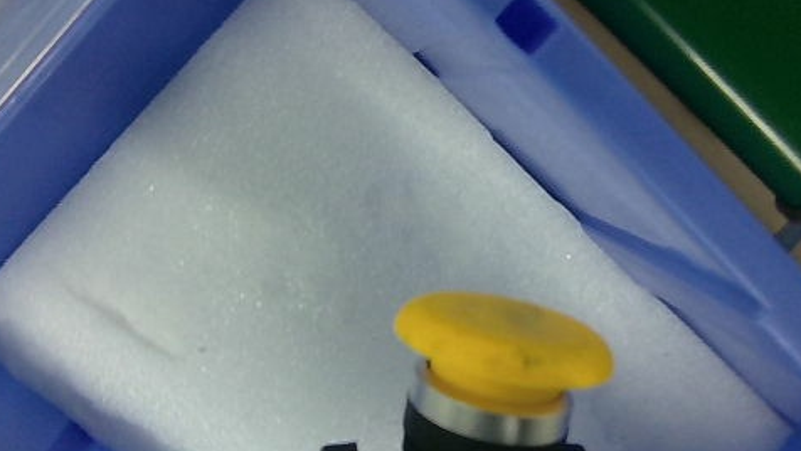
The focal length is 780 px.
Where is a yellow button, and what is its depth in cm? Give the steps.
Position in the image: (503, 354)
Edges: (396, 328), (604, 380)
Size in the image = sqrt((604 - 396)**2 + (380 - 328)**2) = 214 px
True size ~ 4.0 cm
Distance = focal length * true size / size in the image = 780 * 4.0 / 214 = 14.6 cm
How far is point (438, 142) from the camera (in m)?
0.265
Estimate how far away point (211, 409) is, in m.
0.272
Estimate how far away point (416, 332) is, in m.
0.149
